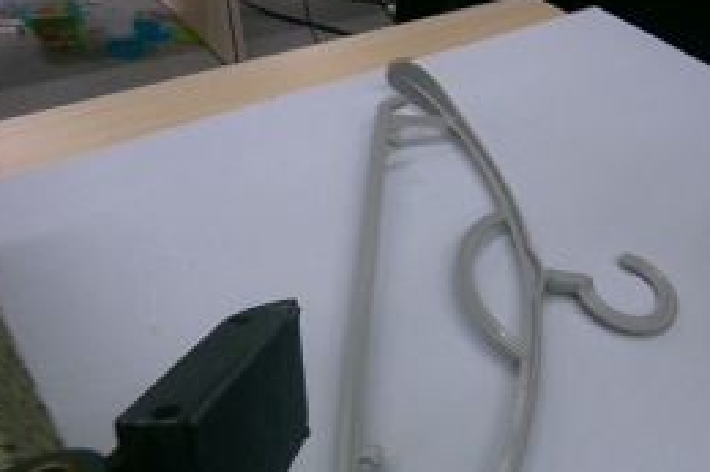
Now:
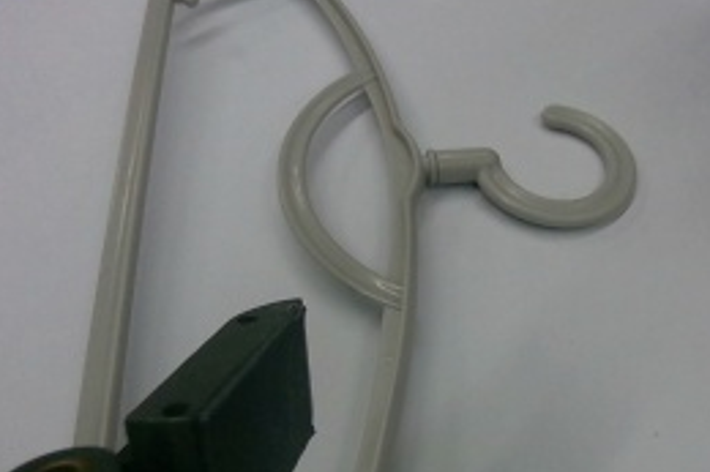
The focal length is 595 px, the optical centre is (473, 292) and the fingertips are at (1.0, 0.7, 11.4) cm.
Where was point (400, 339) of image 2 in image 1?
[527, 382]
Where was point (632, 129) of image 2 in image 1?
[675, 277]
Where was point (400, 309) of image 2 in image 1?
[528, 362]
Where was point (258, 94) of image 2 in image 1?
[434, 211]
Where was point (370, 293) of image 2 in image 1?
[511, 348]
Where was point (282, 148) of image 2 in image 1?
[455, 251]
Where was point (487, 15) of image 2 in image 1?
[585, 184]
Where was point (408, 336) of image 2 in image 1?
[533, 382]
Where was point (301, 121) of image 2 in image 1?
[468, 235]
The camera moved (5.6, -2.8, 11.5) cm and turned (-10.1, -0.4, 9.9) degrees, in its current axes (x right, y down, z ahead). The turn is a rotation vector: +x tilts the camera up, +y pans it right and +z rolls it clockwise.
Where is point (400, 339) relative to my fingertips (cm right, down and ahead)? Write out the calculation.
In image 1: (527, 382)
Lens distortion: small
Corrected for the turn = (527, 382) rotated by (10.1, 0.4, -9.9) degrees = (536, 266)
Shift in x = 536 - 400 = 136 px
Pixels from centre = 536 - 473 = 63 px
Depth = (focal length * move right - pixels from centre * move ahead) / shift = (595 * 5.6 - 63 * 11.5) / 136 = (3332 - 724.5) / 136 = 2607.5 / 136 = 19.2 cm
Right of the camera = (x - centre x) * depth / focal length = (400 - 473) * 19.2 / 595 = -2.4 cm
Down from the camera = (y - centre y) * depth / focal length = (339 - 292) * 19.2 / 595 = 1.5 cm
From the fingertips = (right, down, depth) - fingertips = (-2.4, 1.5, 19.2) - (1.0, 0.7, 11.4) = (-3.4, 0.8, 7.8) cm
Would closing now pinch that exact spot? no
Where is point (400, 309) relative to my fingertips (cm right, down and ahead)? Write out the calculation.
In image 1: (528, 362)
Lens distortion: small
Corrected for the turn = (528, 362) rotated by (10.1, 0.4, -9.9) degrees = (534, 246)
Shift in x = 534 - 400 = 134 px
Pixels from centre = 534 - 473 = 61 px
Depth = (focal length * move right - pixels from centre * move ahead) / shift = (595 * 5.6 - 61 * 11.5) / 134 = (3332 - 701.5) / 134 = 2630.5 / 134 = 19.6 cm
Right of the camera = (x - centre x) * depth / focal length = (400 - 473) * 19.6 / 595 = -2.4 cm
Down from the camera = (y - centre y) * depth / focal length = (309 - 292) * 19.6 / 595 = 0.6 cm
From the fingertips = (right, down, depth) - fingertips = (-2.4, 0.6, 19.6) - (1.0, 0.7, 11.4) = (-3.4, -0.1, 8.2) cm
Would closing now pinch that exact spot? no
